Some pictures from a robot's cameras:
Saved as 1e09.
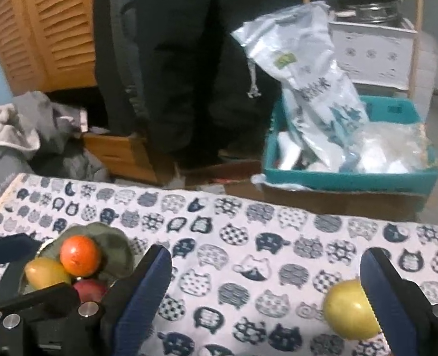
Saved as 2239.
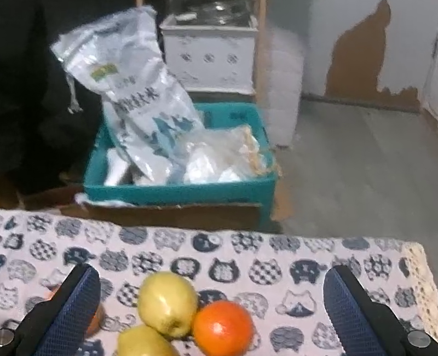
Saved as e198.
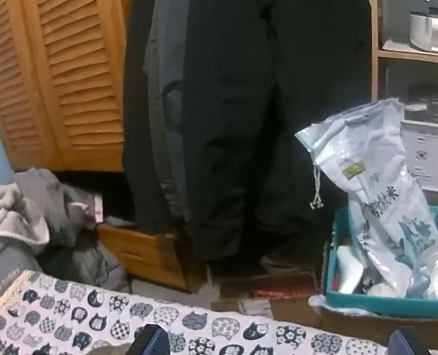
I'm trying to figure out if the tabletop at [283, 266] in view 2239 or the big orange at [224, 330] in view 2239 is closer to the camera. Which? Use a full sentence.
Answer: Between the tabletop at [283, 266] in view 2239 and the big orange at [224, 330] in view 2239, the one that comes first in depth is the big orange.
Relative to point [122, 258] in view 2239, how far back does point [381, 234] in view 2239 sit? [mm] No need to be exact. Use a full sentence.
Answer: Relative to point [122, 258] in view 2239, point [381, 234] in view 2239 is further back by 528 mm.
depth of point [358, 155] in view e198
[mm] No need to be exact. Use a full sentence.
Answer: The z-distance from the camera to point [358, 155] in view e198 is 563 mm.
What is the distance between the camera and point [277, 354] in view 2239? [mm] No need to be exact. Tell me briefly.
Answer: The depth of point [277, 354] in view 2239 is 342 mm.
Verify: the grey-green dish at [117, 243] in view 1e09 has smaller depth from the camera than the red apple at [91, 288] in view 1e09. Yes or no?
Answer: no
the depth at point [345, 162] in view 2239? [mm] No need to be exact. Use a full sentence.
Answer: Point [345, 162] in view 2239 lies at roughly 1250 mm from the camera.
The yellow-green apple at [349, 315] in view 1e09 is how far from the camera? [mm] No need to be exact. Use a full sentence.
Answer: Measured from the camera, the yellow-green apple at [349, 315] in view 1e09 is 264 mm away.
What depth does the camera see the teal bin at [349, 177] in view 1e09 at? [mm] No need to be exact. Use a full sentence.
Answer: Looking through the camera, the teal bin at [349, 177] in view 1e09 is about 490 mm away.
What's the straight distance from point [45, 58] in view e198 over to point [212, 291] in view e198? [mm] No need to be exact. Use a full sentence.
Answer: The segment joining point [45, 58] in view e198 and point [212, 291] in view e198 has a length of 862 mm.
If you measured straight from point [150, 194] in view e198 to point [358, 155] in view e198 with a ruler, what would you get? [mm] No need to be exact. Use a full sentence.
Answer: Measured in 3D, the distance from point [150, 194] in view e198 to point [358, 155] in view e198 is 453 mm.
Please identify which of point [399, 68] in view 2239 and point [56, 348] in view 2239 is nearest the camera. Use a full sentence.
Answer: Between point [399, 68] in view 2239 and point [56, 348] in view 2239, the lens is nearest to point [56, 348] in view 2239.
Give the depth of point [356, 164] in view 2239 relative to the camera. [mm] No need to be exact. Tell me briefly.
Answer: Point [356, 164] in view 2239 is at a depth of 1237 mm.
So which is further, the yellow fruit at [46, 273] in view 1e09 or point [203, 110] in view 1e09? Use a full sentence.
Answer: Of the yellow fruit at [46, 273] in view 1e09 and point [203, 110] in view 1e09, the more distant from the viewpoint is point [203, 110] in view 1e09.
